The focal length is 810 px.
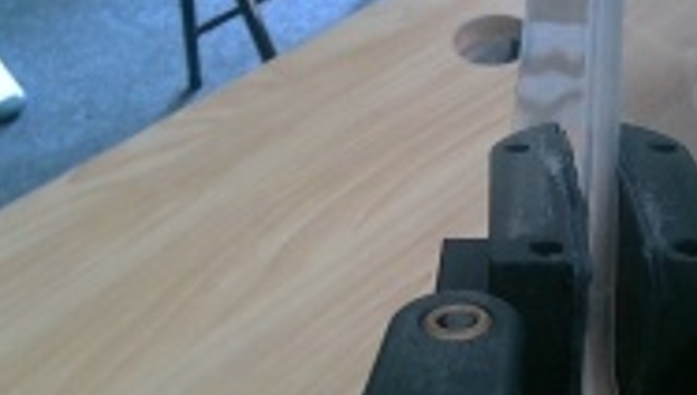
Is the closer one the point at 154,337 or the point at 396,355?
the point at 396,355

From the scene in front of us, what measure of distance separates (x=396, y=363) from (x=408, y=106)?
0.388 meters

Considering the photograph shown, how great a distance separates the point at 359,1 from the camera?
61.02 inches

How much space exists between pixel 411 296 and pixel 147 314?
4.72 inches

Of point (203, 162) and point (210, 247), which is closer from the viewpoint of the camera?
point (210, 247)

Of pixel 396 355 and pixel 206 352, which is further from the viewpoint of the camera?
pixel 206 352

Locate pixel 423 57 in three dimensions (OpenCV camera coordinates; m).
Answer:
(0.045, -0.083, 0.478)

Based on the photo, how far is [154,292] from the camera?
1.308 ft

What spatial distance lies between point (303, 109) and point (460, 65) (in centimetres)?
9.3

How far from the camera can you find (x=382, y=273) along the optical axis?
1.238 feet

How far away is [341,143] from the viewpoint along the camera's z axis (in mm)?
441

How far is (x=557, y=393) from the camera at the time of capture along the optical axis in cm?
8.1

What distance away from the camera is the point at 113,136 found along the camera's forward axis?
1.449 m

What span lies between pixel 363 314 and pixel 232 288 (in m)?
0.065

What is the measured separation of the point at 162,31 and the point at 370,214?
1.316 metres

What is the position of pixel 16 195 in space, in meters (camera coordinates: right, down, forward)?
(-0.511, -0.005, 1.399)

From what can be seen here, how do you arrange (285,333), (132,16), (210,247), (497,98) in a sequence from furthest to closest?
(132,16) > (497,98) > (210,247) > (285,333)

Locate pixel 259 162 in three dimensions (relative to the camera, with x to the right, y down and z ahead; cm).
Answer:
(-4.5, -1.9, 44.4)

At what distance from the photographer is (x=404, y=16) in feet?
1.667

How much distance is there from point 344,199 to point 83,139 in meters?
1.133

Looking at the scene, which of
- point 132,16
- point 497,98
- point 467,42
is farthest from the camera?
point 132,16

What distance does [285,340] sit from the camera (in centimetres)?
36.5

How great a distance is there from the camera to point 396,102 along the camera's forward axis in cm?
45.6
